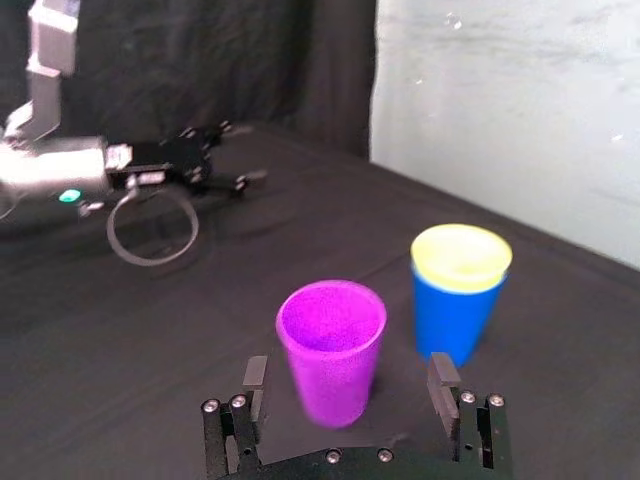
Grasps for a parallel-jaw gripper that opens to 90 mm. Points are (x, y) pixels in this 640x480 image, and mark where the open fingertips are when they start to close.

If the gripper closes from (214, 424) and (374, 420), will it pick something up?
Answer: No

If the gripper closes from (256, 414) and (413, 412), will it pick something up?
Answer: No

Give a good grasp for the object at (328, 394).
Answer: [[266, 352], [400, 348]]

